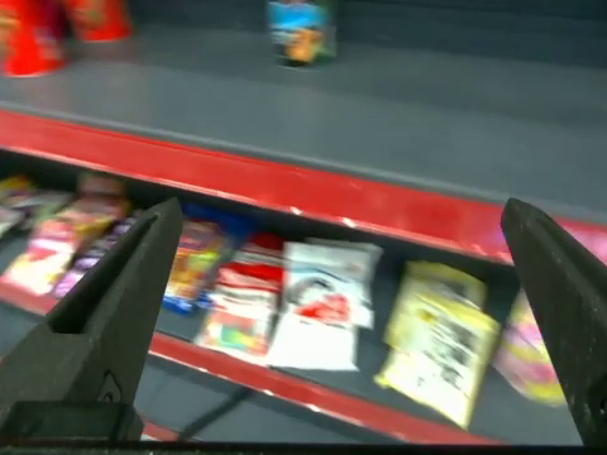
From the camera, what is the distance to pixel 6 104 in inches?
17.35

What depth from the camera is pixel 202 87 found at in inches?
18.35

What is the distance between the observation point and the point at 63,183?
1.043 m

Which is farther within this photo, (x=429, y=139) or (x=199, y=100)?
(x=199, y=100)

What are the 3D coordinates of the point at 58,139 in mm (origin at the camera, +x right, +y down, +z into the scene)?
(-243, -87, 418)

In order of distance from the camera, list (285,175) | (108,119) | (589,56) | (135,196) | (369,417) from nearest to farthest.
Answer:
(285,175)
(108,119)
(589,56)
(369,417)
(135,196)

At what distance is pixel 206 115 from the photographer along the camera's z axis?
0.413 m

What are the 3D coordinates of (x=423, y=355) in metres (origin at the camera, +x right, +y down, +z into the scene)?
(0.188, 0.201, 0.649)

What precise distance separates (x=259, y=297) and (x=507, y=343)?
0.388 m

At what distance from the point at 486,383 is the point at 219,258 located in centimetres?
50.5

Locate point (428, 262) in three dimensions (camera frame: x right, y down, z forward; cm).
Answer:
(24.2, 6.8, 80.2)

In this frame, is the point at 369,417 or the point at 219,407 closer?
the point at 369,417

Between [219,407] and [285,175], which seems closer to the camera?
[285,175]

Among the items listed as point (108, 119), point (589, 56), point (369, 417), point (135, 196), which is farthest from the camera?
point (135, 196)

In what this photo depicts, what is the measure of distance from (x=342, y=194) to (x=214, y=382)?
0.884 meters

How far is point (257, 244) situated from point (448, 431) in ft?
1.546

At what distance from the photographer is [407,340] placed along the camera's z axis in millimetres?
668

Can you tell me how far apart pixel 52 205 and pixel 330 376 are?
0.757m

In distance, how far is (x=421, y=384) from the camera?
2.037 ft

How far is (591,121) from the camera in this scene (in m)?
0.394

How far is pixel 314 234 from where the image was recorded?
0.860 meters

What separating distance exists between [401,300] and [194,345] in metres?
0.365

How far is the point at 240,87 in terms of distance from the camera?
464 millimetres
